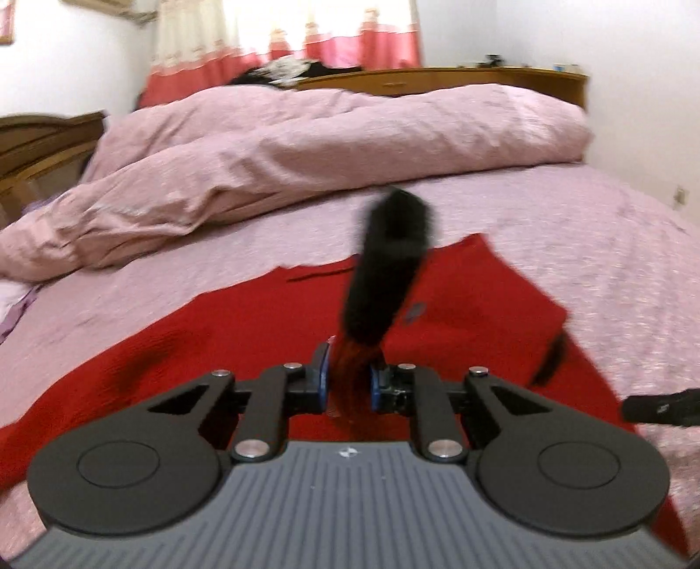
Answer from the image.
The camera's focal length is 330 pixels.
Operator: closer to camera: the red knit cardigan at (245, 333) or the spot at pixel (621, 160)?
Robot: red knit cardigan at (245, 333)
Operator: what is distance of the spot at pixel (443, 29) to the camera
(Unit: inches)
Robot: 85.3
Operator: distance camera the spot at pixel (486, 110)
(Unit: inches)
Robot: 27.8
Operator: Could you estimate how far the spot at pixel (509, 143) is from the camera in inches?
Robot: 26.4
Operator: Compute the depth of the spot at pixel (117, 75) in camera coordinates. (Unit: inches)
Robot: 63.7
Operator: How far does the camera sit from the spot at pixel (481, 59) in inches?
Robot: 87.9
Operator: Depth of the spot at pixel (435, 110) from the viewer in inches?
Robot: 26.9
